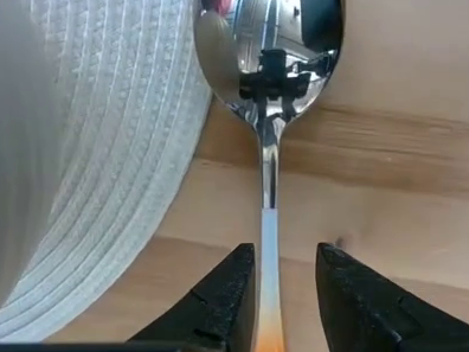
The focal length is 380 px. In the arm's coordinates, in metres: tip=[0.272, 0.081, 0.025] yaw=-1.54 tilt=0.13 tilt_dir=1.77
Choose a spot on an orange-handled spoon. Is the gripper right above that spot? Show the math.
Orange-handled spoon: at (268, 165)
Spot straight below the gripper: (306, 229)
Gap right in the picture ≈ -0.012 m
Gap up in the picture ≈ 0.024 m
Picture right, in the arm's axes = (cos(yaw), sin(yaw)) = (cos(-1.54), sin(-1.54)) = (0.031, -1.000)
Picture up, in the arm's axes = (-sin(yaw), cos(yaw)) = (1.000, 0.031)
Move = gap right · picture right + gap up · picture up = -0.012 · (0.031, -1.000) + 0.024 · (1.000, 0.031) = (0.024, 0.013) m
Goal = tip + move = (0.272, 0.081) + (0.024, 0.013) = (0.296, 0.094) m
Length of the move = √(0.024² + 0.013²) = 0.027 m
Lined up (within 0.02 m)? 0.027 ≥ 0.02, so no
